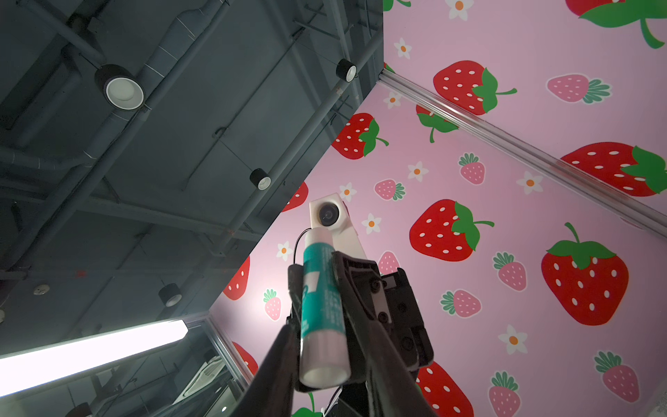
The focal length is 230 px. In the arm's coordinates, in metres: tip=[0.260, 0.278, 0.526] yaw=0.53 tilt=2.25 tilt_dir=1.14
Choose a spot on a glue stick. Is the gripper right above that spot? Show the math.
Glue stick: pixel (320, 307)
Going straight down, the gripper lands at: (331, 337)
Error right in the image: about 0.005 m (measured parallel to the ground, though from here the point appears left of the landing spot)
Error up in the image: about 0.005 m
Image right, in the arm's axes = (cos(yaw), sin(yaw)) = (cos(0.53), sin(0.53)) = (0.863, 0.506)
Image up, in the arm's axes = (-sin(yaw), cos(yaw)) = (-0.506, 0.863)
Move = error right * image right + error up * image up = 0.005 * (0.863, 0.506) + 0.005 * (-0.506, 0.863) = (0.002, 0.007) m
New position = tip + move = (0.260, 0.278) + (0.002, 0.007) = (0.262, 0.285) m
Length of the move = sqrt(0.002^2 + 0.007^2) = 0.007 m
Lined up (within 0.02 m)? 0.007 < 0.02, so yes
